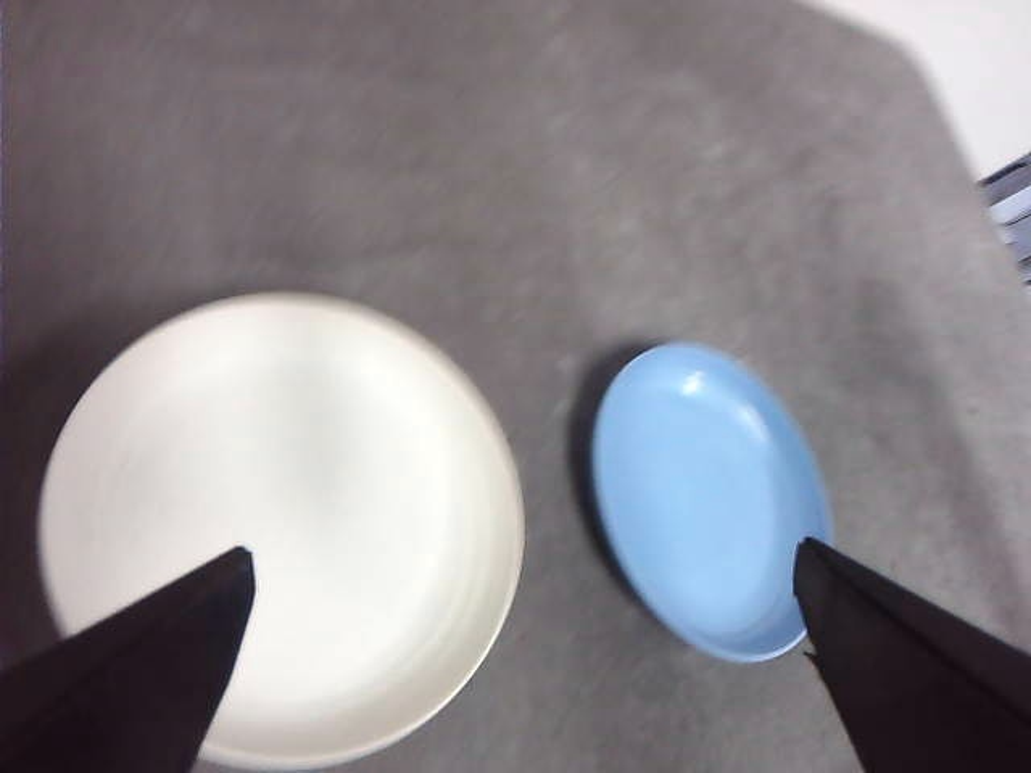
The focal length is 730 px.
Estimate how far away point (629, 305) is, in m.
0.514
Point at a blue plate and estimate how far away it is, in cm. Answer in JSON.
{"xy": [709, 498], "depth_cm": 47.7}
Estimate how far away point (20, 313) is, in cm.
30.7
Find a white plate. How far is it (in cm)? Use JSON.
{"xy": [282, 522], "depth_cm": 33.2}
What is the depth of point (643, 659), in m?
0.413
